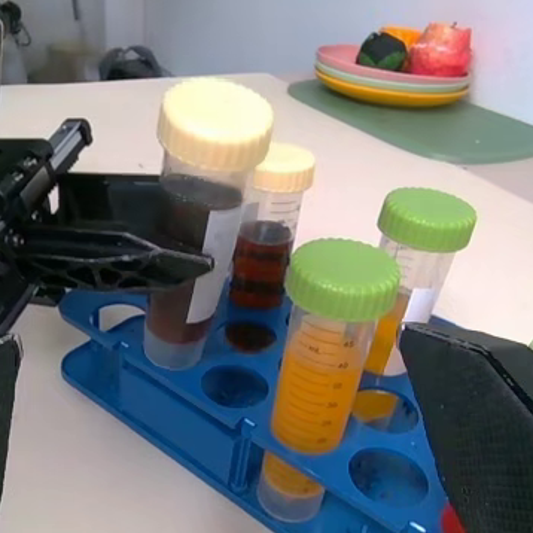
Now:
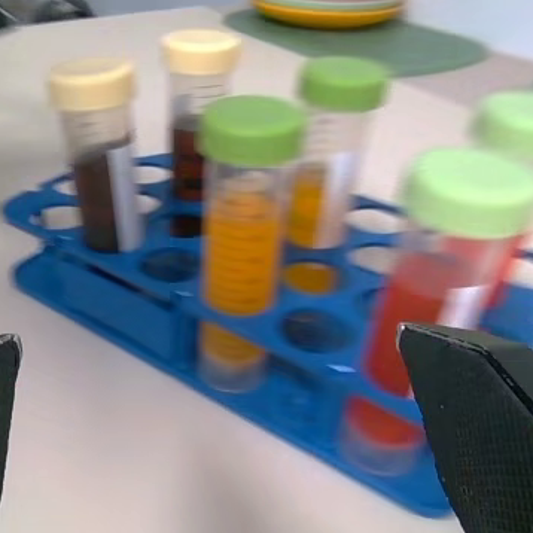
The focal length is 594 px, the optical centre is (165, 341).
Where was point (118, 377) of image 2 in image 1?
[172, 492]
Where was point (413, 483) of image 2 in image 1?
out of view
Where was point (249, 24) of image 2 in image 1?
[313, 96]
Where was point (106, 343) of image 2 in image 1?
[161, 450]
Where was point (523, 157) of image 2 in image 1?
out of view
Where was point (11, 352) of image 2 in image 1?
on the gripper
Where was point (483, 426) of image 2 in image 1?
on the gripper
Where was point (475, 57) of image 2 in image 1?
out of view
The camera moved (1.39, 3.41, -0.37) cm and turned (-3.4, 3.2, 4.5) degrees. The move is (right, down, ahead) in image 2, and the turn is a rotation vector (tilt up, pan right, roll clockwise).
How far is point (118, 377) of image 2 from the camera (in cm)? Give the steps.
In image 1: (172, 492)
Lens distortion: small
Corrected for the turn = (172, 492) rotated by (3.4, -3.2, -4.5) degrees = (149, 455)
Shift in y = 455 - 377 = 78 px
Pixels from centre = 455 - 341 = 114 px
Depth = (focal length * move down - pixels from centre * move ahead) / shift = (594 * 3.41 - 114 * (-0.37)) / 78 = (2025.54 - (-42.18)) / 78 = 2067.72 / 78 = 26.5 cm
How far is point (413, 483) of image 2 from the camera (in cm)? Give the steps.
In image 1: out of view, so can't triangulate
Depth by eye ≈ 21.0 cm
